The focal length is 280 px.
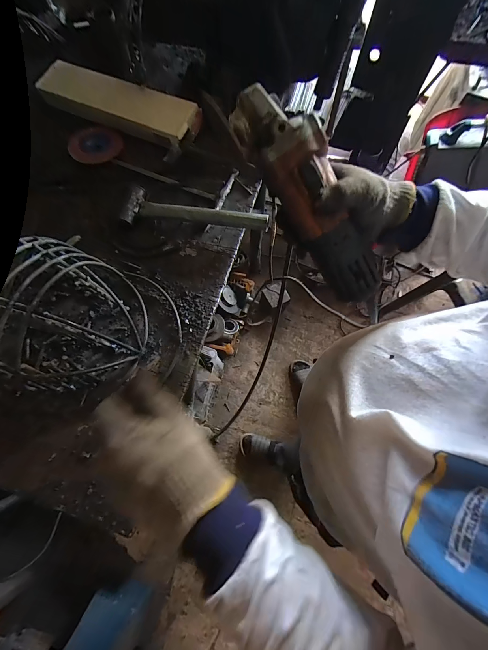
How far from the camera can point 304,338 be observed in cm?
132.6

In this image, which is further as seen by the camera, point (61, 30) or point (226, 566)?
point (61, 30)

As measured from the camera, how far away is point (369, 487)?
0.738 ft

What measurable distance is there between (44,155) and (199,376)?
747 millimetres

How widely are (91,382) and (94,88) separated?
518mm

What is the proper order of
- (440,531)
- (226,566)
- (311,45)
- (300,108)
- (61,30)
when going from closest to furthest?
(440,531) → (226,566) → (311,45) → (61,30) → (300,108)

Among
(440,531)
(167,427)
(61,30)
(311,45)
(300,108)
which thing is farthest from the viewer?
(300,108)

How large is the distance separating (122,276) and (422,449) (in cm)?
42.1

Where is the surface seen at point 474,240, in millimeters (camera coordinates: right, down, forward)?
(253, -93, 310)

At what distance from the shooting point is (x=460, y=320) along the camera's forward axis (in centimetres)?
27.0

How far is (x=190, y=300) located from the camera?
42.5 centimetres

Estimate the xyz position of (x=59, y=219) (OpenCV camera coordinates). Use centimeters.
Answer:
(-30.7, -17.6, 47.2)

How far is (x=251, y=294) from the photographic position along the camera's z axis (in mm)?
1286

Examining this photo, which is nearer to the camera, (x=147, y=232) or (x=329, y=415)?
(x=329, y=415)

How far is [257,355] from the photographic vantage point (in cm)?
130.1

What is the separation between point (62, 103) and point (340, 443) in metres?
0.715

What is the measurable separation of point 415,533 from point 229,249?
398mm

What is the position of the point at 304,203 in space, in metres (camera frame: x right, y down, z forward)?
(0.066, -0.132, 0.307)

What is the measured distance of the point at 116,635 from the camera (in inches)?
33.80

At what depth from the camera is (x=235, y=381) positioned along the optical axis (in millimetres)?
1258

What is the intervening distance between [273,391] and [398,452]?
1.070 meters

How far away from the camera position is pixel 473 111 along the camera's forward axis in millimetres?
1105

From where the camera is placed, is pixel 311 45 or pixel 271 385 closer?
pixel 311 45
